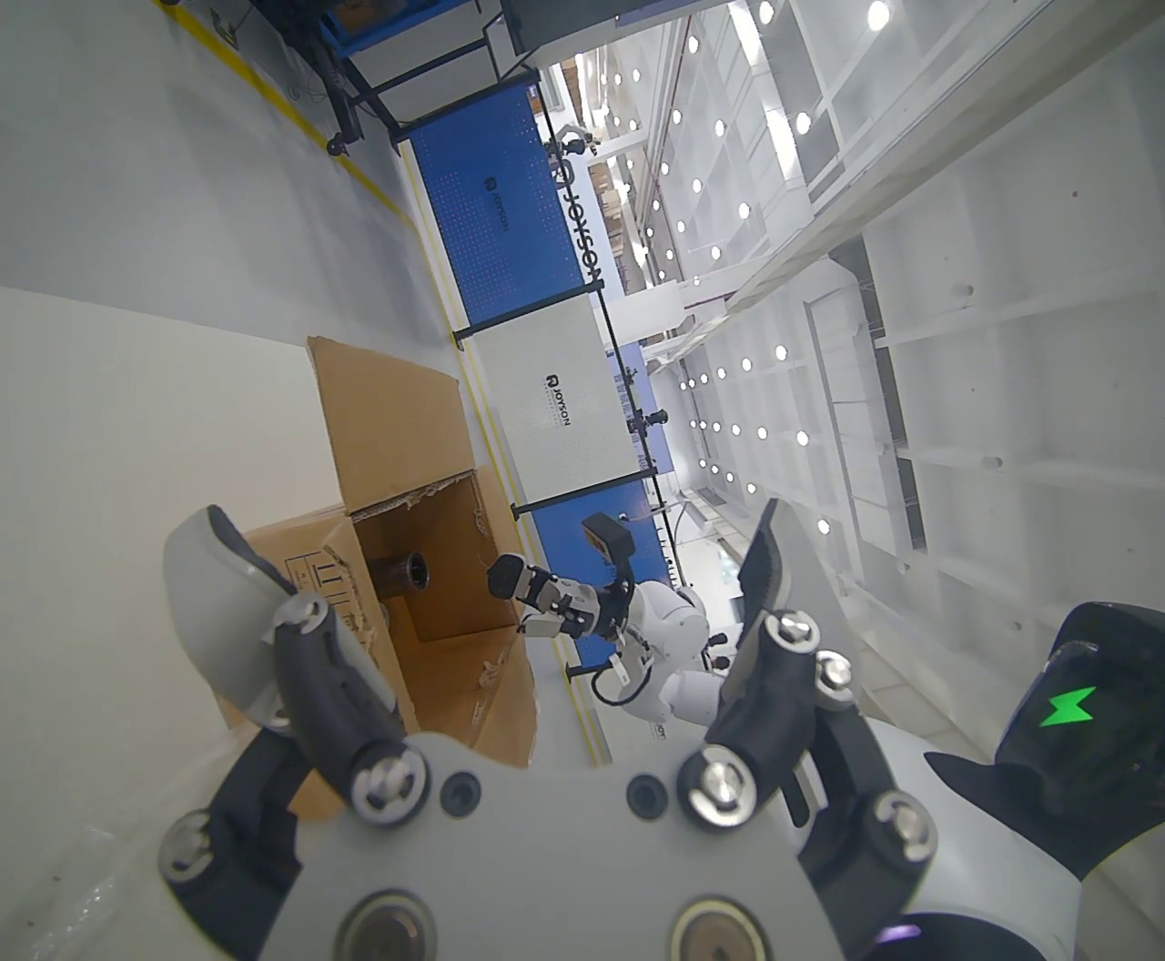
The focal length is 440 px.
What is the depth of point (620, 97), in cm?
569.6
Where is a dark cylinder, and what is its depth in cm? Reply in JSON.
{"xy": [398, 575], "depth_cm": 52.3}
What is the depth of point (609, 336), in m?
3.12
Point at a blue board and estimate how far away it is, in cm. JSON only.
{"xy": [483, 161], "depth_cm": 302.1}
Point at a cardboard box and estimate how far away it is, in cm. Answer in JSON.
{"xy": [450, 652], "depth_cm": 57.9}
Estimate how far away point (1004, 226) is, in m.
3.17
